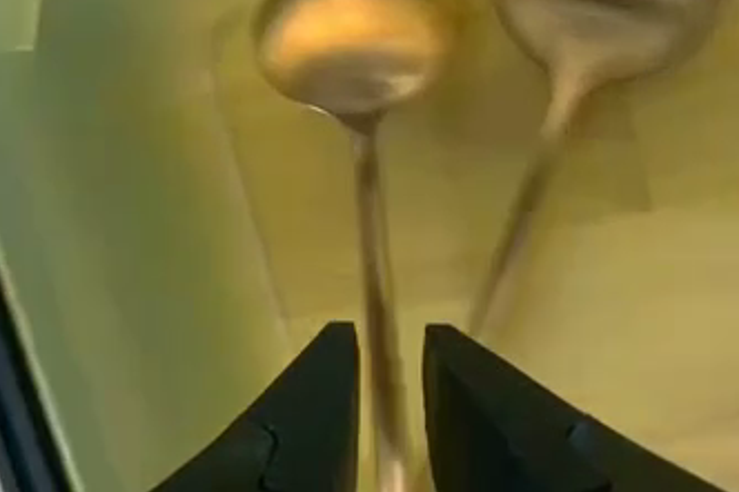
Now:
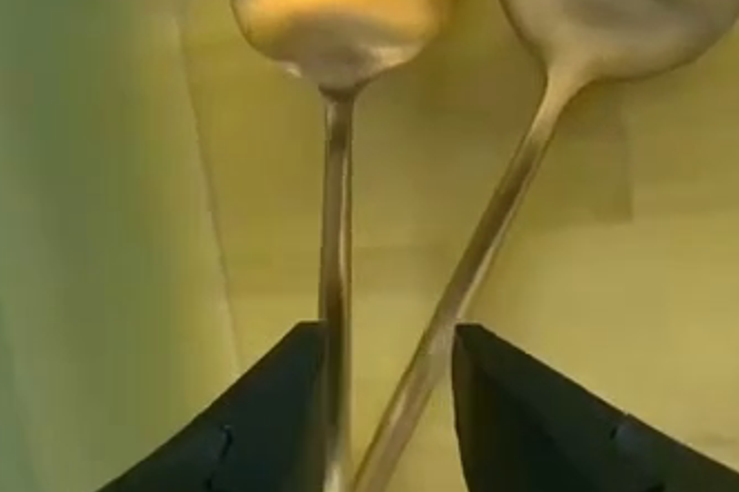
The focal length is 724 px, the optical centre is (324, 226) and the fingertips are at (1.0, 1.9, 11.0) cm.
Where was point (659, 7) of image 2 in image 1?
[646, 14]
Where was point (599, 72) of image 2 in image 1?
[600, 77]
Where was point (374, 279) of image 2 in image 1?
[416, 291]
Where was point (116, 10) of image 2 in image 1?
[155, 71]
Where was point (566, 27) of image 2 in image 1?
[564, 39]
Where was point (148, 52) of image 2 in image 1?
[185, 102]
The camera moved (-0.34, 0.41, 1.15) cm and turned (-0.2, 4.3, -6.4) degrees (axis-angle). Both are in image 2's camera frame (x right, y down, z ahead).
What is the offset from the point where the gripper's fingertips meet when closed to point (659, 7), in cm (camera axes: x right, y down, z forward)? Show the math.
Same point in image 1: (646, 14)
Lens distortion: small
With the camera's turn undone = (646, 14) rotated by (0.2, -4.3, 6.4) degrees = (604, 51)
Shift in x = 604 - 659 = -55 px
Pixels from centre = 604 - 324 = 280 px
Depth = (focal length · move right - pixels from centre · move ahead) / shift = (724 · (-0.34) - 280 · 1.15) / (-55) = (-246.16 - 322) / (-55) = -568.16 / (-55) = 10.3 cm
Right of the camera = (x - centre x) · depth / focal length = (659 - 324) · 10.3 / 724 = 4.8 cm
Down from the camera = (y - centre y) · depth / focal length = (7 - 226) · 10.3 / 724 = -3.1 cm
Offset = (right, down, depth) - fingertips = (4.8, -3.1, 10.3) - (1.0, 1.9, 11.0) = (3.8, -5.0, -0.7) cm
Between the fingers? no
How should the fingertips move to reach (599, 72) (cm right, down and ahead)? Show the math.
Same point in image 1: (600, 77)
Lens distortion: small
With the camera's turn undone = (600, 77) rotated by (0.2, -4.3, 6.4) degrees = (554, 106)
Shift in x = 554 - 599 = -45 px
Pixels from centre = 554 - 324 = 230 px
Depth = (focal length · move right - pixels from centre · move ahead) / shift = (724 · (-0.34) - 230 · 1.15) / (-45) = (-246.16 - 264.5) / (-45) = -510.66 / (-45) = 11.3 cm
Right of the camera = (x - centre x) · depth / focal length = (599 - 324) · 11.3 / 724 = 4.3 cm
Down from the camera = (y - centre y) · depth / focal length = (72 - 226) · 11.3 / 724 = -2.4 cm
Offset = (right, down, depth) - fingertips = (4.3, -2.4, 11.3) - (1.0, 1.9, 11.0) = (3.3, -4.3, 0.3) cm
Between the fingers? no
